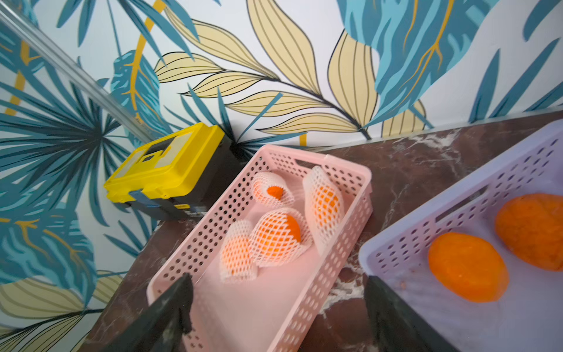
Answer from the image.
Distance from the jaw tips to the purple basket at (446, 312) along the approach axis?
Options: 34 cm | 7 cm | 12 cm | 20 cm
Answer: 7 cm
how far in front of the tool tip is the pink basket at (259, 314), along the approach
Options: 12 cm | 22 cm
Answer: 12 cm
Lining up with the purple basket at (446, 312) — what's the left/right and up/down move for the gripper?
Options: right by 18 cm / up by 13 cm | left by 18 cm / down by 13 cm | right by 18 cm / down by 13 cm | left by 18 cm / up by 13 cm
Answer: right by 18 cm / down by 13 cm
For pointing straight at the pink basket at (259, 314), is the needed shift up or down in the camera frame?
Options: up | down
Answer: down
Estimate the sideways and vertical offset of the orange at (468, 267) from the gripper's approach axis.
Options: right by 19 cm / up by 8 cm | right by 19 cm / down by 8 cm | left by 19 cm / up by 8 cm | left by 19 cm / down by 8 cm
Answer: right by 19 cm / down by 8 cm
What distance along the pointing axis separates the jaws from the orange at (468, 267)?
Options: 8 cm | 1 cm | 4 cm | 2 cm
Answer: 8 cm
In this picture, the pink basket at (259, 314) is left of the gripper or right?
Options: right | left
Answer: left
